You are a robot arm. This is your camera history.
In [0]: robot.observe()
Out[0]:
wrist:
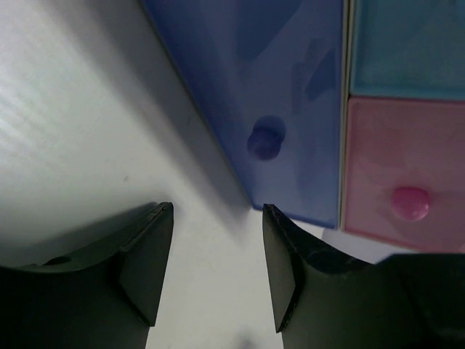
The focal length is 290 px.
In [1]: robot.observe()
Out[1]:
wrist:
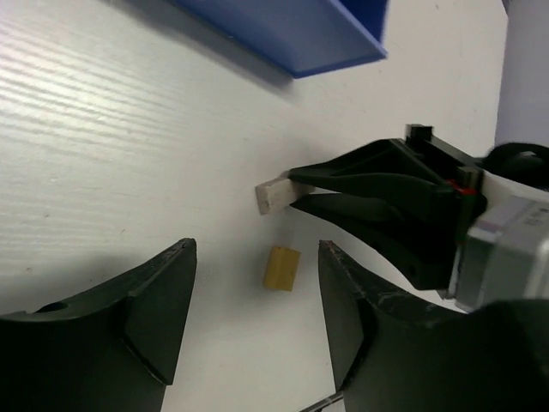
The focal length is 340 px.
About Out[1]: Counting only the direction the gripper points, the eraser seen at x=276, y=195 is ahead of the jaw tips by eight centimetres.
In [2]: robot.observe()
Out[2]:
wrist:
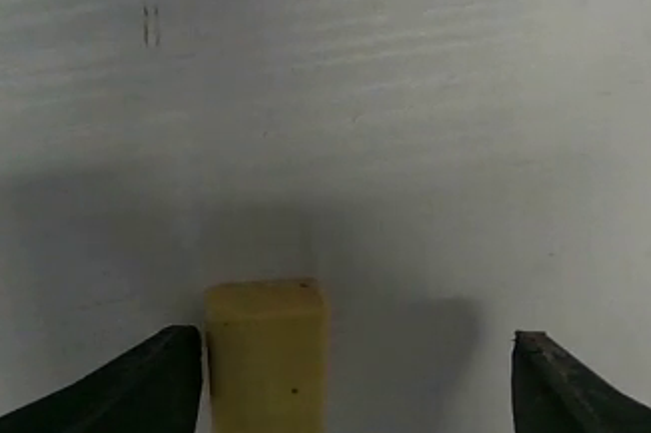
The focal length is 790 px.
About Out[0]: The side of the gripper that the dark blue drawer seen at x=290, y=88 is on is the right.
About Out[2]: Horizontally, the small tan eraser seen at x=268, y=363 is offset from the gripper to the left.
